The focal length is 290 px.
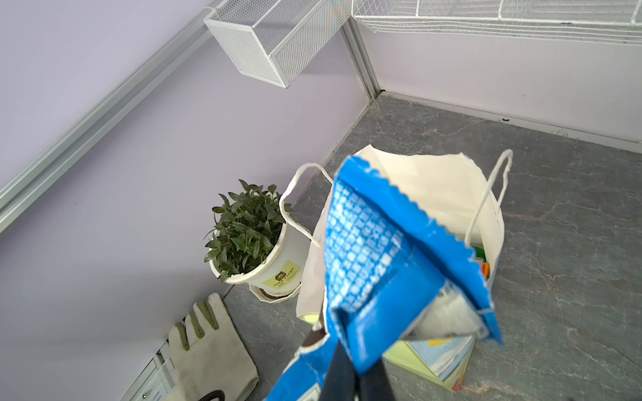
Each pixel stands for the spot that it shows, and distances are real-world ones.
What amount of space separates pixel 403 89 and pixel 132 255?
704 mm

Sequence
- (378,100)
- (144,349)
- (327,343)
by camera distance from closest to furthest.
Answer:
(327,343)
(144,349)
(378,100)

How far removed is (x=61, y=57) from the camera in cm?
43.7

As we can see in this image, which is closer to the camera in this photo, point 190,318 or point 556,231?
point 556,231

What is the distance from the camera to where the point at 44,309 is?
54.5 cm

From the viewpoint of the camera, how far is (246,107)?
2.060 ft

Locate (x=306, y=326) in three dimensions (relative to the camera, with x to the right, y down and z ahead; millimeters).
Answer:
(-22, 220, 568)

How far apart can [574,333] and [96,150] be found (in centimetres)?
74.7

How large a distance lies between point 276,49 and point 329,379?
1.485 ft

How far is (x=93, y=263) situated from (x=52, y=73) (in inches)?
11.52

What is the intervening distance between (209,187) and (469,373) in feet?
1.850

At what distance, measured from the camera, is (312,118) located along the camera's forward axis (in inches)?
29.46

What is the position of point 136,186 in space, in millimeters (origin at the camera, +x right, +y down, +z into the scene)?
(-319, -26, 556)

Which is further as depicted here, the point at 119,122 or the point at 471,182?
the point at 119,122

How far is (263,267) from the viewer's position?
1.645ft

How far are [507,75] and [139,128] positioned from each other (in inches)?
26.52

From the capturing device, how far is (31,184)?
0.455m

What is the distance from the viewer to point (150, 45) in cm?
48.8

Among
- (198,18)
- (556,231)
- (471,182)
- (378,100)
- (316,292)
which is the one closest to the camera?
(471,182)

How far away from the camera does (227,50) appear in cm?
52.1

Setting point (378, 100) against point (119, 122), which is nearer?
point (119, 122)

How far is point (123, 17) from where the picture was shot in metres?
0.457

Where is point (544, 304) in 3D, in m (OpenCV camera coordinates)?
(0.328, 0.143, 0.399)
